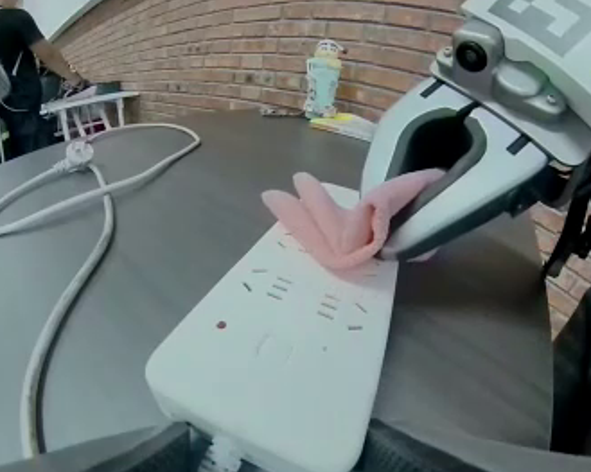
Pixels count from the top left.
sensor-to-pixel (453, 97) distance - 15 cm
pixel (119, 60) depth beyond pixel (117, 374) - 148 cm
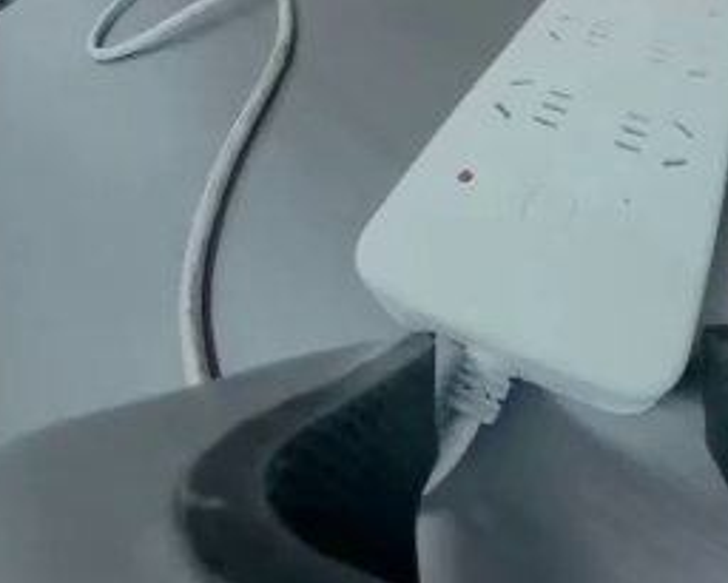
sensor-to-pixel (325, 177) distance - 17 cm
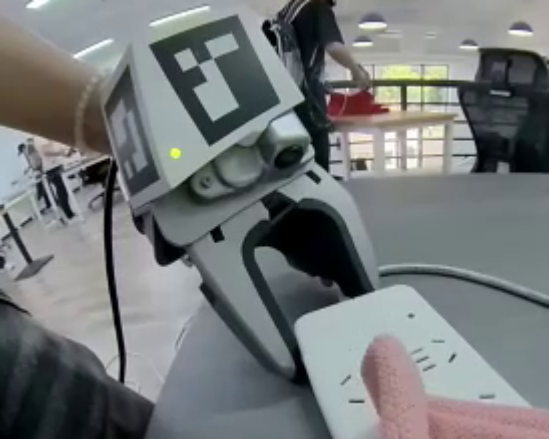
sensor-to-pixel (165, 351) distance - 153 cm
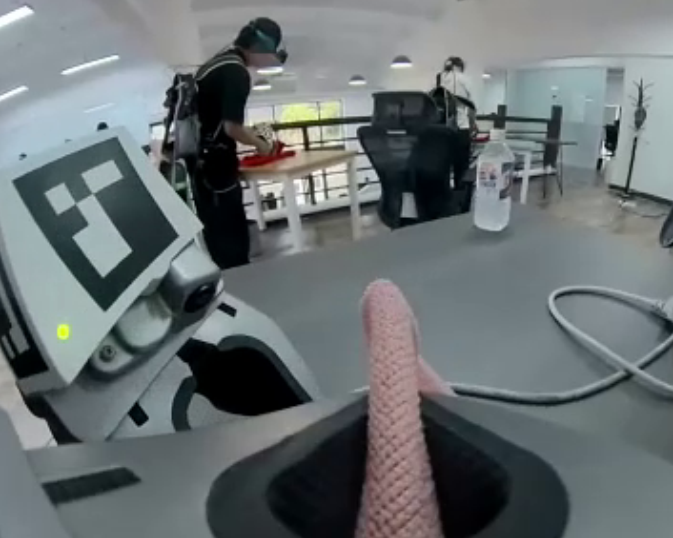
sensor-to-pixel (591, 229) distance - 46 cm
